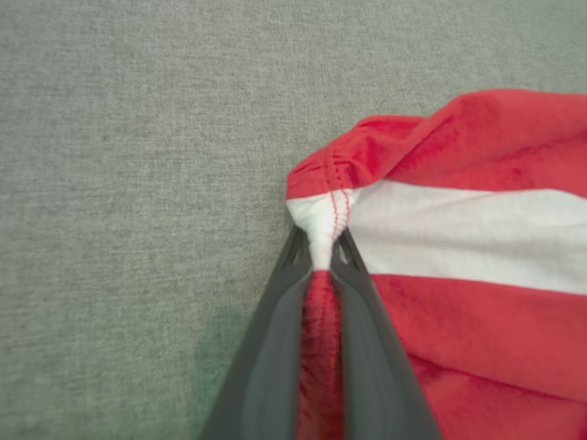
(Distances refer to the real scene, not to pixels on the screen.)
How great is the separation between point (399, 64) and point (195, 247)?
126 mm

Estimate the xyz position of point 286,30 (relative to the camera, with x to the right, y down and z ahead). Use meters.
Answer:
(-0.003, -0.087, 0.133)

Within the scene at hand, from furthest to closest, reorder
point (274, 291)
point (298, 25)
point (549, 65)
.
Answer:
point (549, 65), point (298, 25), point (274, 291)

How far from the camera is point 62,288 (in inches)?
3.39

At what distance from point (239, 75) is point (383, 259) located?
92mm

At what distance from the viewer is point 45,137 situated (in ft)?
0.321

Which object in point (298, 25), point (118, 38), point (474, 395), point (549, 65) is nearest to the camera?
point (474, 395)

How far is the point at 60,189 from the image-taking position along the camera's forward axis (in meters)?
0.094

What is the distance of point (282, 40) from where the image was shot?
130 mm

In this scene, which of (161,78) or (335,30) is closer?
(161,78)

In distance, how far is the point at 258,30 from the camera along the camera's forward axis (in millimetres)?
130

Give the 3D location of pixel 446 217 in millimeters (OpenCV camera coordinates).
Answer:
(58, -1, 110)

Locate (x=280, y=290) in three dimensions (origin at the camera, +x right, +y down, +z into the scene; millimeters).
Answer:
(-3, 17, 73)

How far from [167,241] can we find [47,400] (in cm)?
5.1

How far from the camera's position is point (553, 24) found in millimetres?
192

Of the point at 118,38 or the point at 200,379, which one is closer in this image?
the point at 200,379

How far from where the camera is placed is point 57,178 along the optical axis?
9.4 centimetres

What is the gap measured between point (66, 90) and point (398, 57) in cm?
14.2

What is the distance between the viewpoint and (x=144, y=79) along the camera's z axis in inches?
4.38

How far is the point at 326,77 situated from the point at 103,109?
0.287 feet

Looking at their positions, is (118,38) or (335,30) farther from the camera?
(335,30)

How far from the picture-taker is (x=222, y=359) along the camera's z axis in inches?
3.47

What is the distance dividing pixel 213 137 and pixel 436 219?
0.088 metres
